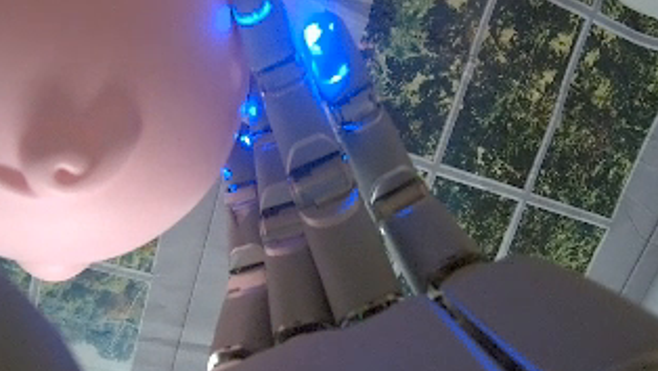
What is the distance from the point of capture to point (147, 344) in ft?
1.68

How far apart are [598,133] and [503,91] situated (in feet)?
0.45

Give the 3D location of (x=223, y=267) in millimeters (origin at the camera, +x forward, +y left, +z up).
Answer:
(508, 119, -84)

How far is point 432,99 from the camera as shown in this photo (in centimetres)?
51.7

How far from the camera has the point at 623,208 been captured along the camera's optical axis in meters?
0.62

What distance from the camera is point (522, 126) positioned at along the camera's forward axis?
21.87 inches

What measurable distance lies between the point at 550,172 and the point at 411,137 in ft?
0.60

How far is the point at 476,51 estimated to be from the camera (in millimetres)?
518

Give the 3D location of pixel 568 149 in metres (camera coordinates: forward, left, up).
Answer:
(0.580, -0.276, 0.036)

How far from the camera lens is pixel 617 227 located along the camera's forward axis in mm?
623

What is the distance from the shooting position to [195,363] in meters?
0.53

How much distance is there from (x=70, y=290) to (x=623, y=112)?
0.65 metres

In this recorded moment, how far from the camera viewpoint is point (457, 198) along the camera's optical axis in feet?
1.81

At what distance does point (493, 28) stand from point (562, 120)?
5.33 inches

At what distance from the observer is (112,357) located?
0.50 metres

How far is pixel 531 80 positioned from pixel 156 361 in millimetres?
512

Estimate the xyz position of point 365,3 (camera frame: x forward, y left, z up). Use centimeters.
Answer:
(47.4, -3.3, 16.2)
